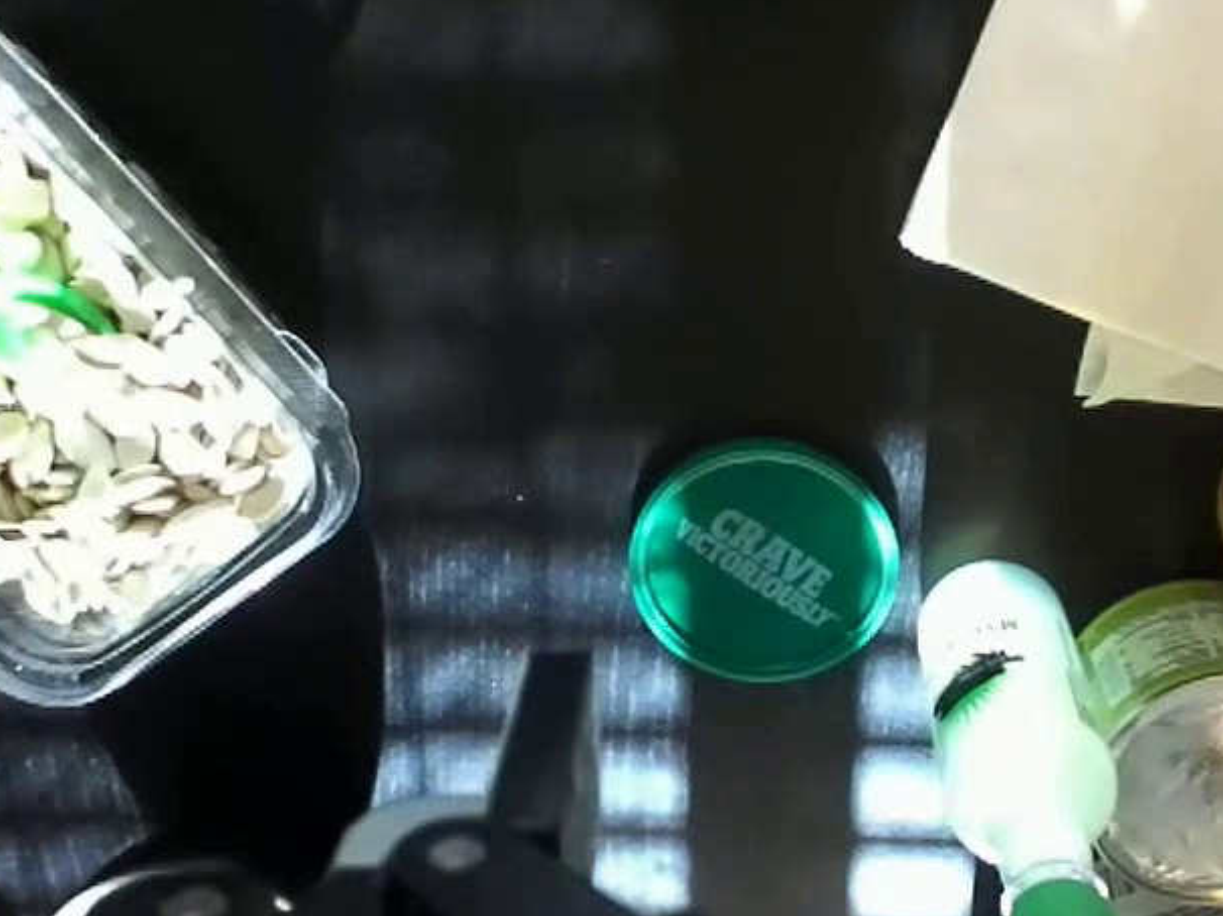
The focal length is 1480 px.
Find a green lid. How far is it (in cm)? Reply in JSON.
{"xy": [765, 533], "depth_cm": 47.3}
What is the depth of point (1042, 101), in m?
0.414
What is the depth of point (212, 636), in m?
0.513
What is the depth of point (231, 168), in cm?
43.8
